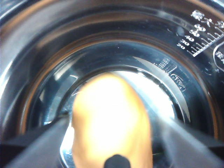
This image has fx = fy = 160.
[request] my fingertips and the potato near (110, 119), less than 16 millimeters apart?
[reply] no
